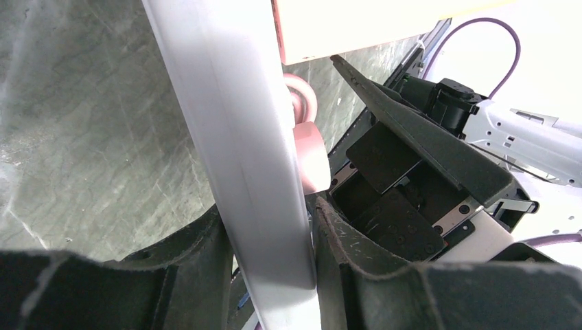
Is the distance from the camera to the spot at (23, 82) smaller than the distance from the camera to the spot at (326, 29)?
no
between the spot at (486, 69) and the spot at (31, 25) which is further from camera
the spot at (486, 69)
am i right that the spot at (483, 76) is further from camera than the spot at (27, 110)
yes
Tell me the distance from the viewpoint to the spot at (139, 209).
21.2cm
Say how far the spot at (326, 29) is from the spot at (483, 76).
81.8cm
Work out how far the spot at (27, 110) is from the spot at (23, 82).
1.3cm
